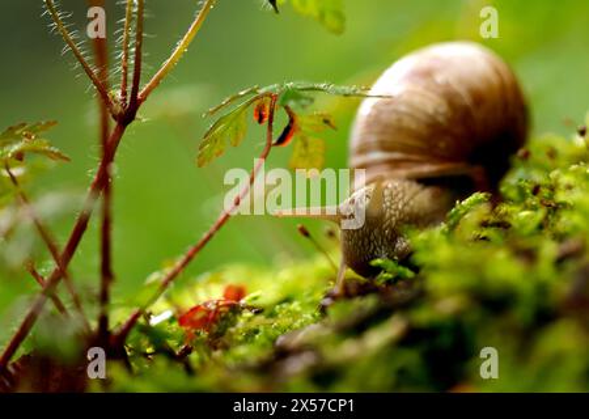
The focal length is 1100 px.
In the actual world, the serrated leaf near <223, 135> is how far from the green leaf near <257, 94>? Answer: 1.1 centimetres
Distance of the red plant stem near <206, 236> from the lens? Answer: 21.2 centimetres
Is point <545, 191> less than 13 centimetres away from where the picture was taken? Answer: No
